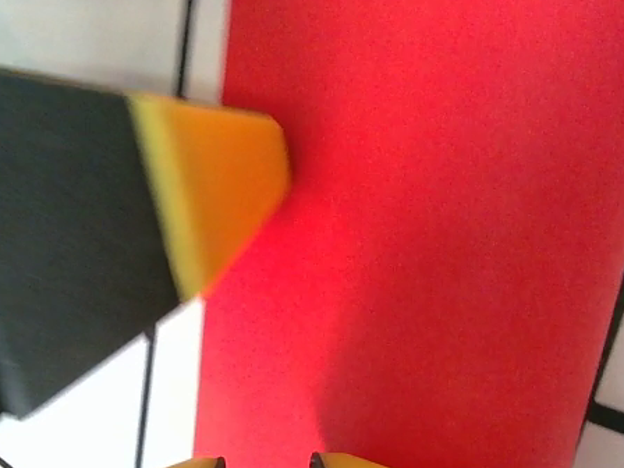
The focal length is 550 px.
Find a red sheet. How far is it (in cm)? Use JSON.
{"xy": [467, 94], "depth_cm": 9.6}
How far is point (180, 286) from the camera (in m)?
0.093
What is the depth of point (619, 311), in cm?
8.9
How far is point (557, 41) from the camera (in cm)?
8.7
